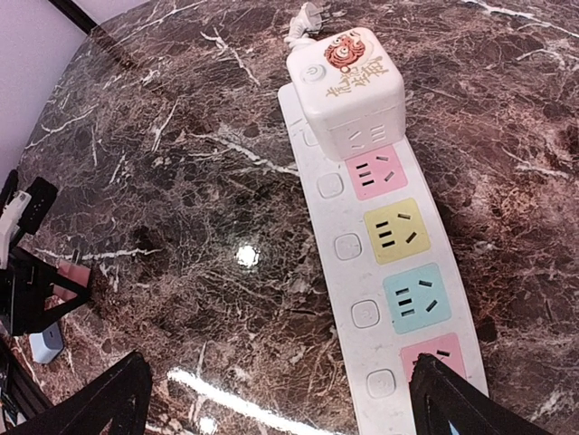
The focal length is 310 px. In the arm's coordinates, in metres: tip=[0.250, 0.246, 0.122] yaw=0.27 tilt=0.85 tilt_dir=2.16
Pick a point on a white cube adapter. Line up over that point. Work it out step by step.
White cube adapter: at (348, 86)
Spot straight below the gripper: (339, 349)
Error right in the image ≈ 0.029 m
Error up in the image ≈ 0.131 m
Image right, in the arm's axes = (cos(yaw), sin(yaw)) = (cos(0.27), sin(0.27)) = (0.964, 0.267)
Image up, in the arm's axes = (-sin(yaw), cos(yaw)) = (-0.267, 0.964)
Move = error right × image right + error up × image up = 0.029 × (0.964, 0.267) + 0.131 × (-0.267, 0.964) = (-0.007, 0.134) m
Target = tip + move = (0.250, 0.246) + (-0.007, 0.134) = (0.243, 0.380) m
Length of the move = √((-0.007)² + 0.134²) = 0.134 m
Lined up to begin with (within 0.02 m)? 0.134 ≥ 0.02, so no
